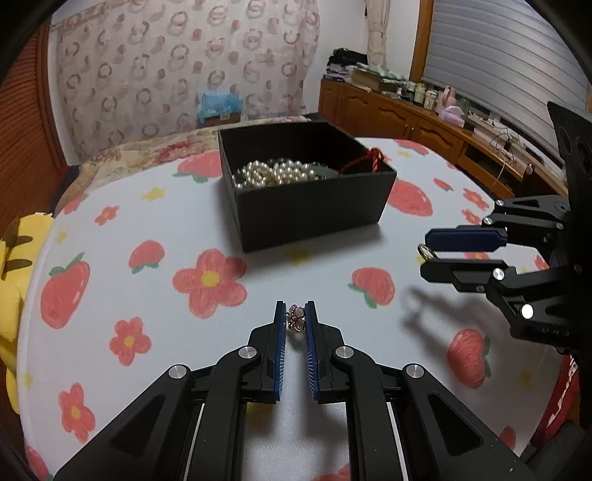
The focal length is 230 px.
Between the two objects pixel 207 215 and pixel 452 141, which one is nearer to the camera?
pixel 207 215

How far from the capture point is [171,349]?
11.7 cm

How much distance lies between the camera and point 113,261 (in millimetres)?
154

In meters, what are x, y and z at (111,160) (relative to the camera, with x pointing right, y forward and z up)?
(-0.935, 0.803, 0.463)

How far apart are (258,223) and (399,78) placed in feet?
6.12

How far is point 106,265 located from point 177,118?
1968 mm

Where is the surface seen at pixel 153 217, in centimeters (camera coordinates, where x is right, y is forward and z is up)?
(-14.1, 19.3, 3.5)

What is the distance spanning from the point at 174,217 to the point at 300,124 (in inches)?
6.57

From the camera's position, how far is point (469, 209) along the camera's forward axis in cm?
25.1

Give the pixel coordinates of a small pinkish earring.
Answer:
(296,321)

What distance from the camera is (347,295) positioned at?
0.15 meters

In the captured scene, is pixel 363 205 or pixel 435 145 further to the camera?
pixel 435 145

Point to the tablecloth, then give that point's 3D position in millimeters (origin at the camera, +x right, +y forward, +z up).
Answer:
(148, 303), at (-104, 134, -37)

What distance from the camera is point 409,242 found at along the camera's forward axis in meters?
0.19

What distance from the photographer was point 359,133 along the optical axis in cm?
163.8

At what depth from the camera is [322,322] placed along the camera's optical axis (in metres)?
0.14

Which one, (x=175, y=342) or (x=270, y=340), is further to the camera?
(x=175, y=342)

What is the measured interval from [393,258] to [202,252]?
15.6 cm

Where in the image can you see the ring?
[426,252]

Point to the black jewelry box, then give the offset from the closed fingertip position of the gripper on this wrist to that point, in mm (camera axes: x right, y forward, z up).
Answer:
(311, 207), offset (11, 28, 66)

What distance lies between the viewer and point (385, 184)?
0.552 ft
